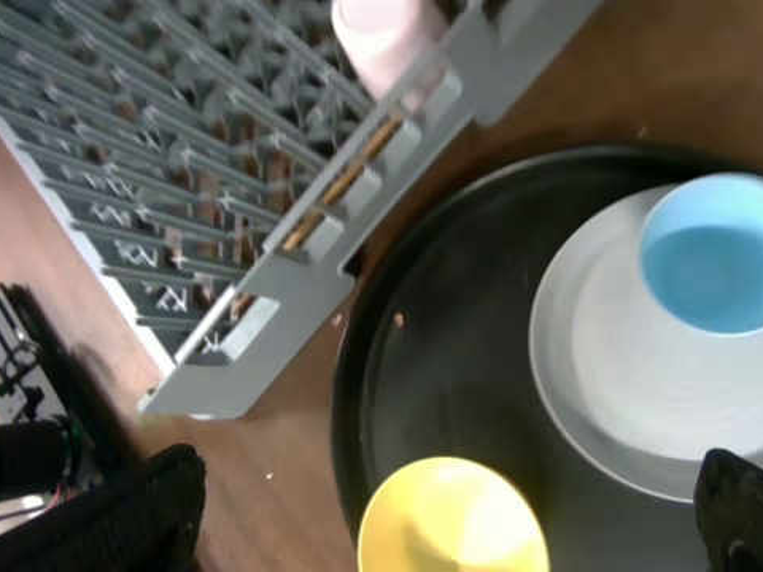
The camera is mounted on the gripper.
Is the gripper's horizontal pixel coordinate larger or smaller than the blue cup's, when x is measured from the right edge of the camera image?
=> Larger
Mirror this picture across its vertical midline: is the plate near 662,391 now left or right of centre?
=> Left
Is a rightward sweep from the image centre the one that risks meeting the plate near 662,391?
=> Yes
